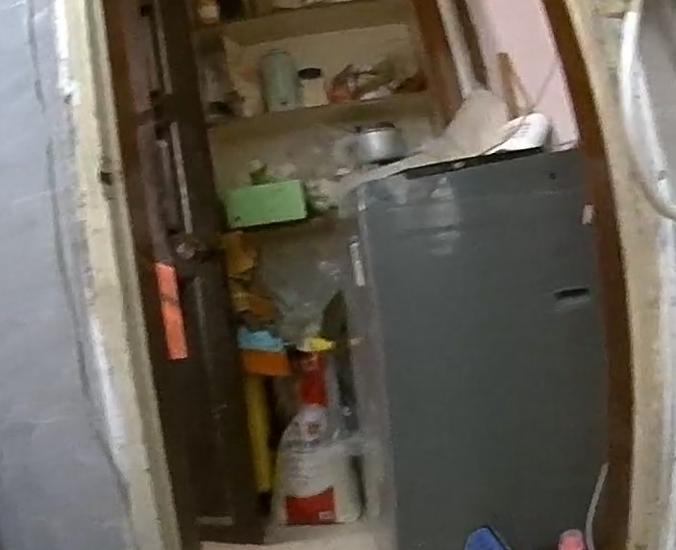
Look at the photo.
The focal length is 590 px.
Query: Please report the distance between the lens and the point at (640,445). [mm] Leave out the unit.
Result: 727
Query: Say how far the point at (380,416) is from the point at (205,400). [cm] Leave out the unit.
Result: 53.0
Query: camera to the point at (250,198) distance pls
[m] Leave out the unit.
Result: 1.798
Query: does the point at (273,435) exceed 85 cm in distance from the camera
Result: Yes
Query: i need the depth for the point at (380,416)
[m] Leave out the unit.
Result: 1.133
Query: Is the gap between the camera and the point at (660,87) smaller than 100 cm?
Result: Yes
